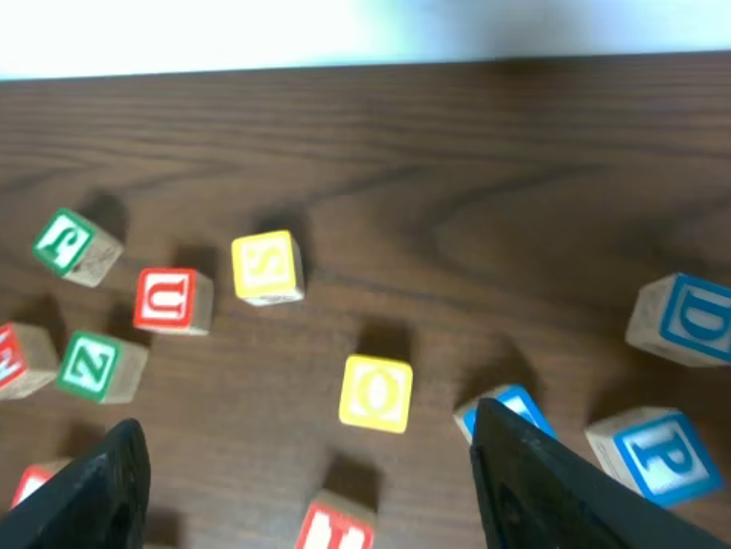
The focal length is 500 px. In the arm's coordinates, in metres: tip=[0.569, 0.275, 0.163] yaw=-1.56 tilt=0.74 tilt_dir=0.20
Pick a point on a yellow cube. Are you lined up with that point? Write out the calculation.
Yellow cube: pixel (376, 394)
Spot straight below the gripper: (351, 434)
Gap right in the image ≈ 0.014 m
Gap up in the image ≈ 0.018 m
Image right, in the arm's axes = (cos(yaw), sin(yaw)) = (cos(-1.56), sin(-1.56)) = (0.011, -1.000)
Image up, in the arm's axes = (-sin(yaw), cos(yaw)) = (1.000, 0.011)
Move = gap right × image right + gap up × image up = 0.014 × (0.011, -1.000) + 0.018 × (1.000, 0.011) = (0.018, -0.014) m
Goal = tip + move = (0.569, 0.275) + (0.018, -0.014) = (0.587, 0.261) m
Length of the move = √(0.018² + (-0.014)²) = 0.023 m
Lined up (within 0.02 m)? 0.023 ≥ 0.02, so no
